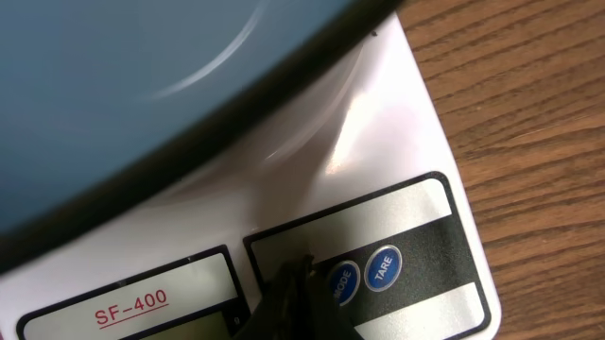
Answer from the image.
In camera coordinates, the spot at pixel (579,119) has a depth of 12 cm.
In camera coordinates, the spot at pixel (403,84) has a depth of 10 cm.
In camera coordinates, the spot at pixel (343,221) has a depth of 10 cm.
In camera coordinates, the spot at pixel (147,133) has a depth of 10 cm.
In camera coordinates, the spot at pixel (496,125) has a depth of 12 cm.
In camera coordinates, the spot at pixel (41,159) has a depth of 10 cm.
